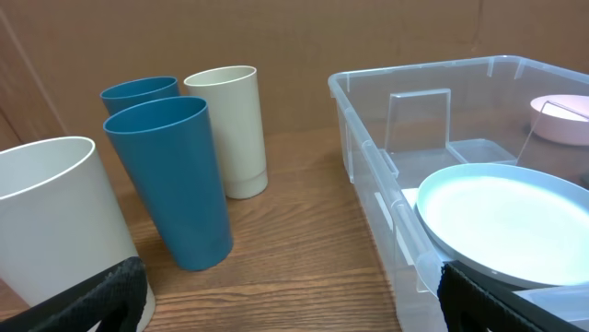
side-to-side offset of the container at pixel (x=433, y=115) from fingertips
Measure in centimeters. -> Something like 20.6 centimeters right.
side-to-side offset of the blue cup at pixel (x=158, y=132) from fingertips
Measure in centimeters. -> Something like 10.5 centimeters left.
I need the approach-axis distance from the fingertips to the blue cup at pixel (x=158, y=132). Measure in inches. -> 5.8 inches along the approach axis.
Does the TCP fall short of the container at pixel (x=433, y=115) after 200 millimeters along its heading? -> yes
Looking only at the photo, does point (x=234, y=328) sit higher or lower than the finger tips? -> Point (x=234, y=328) is lower in the photo.
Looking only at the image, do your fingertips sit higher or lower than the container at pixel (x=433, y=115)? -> The fingertips are lower in the image.
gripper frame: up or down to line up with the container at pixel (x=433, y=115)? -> You'd move down.
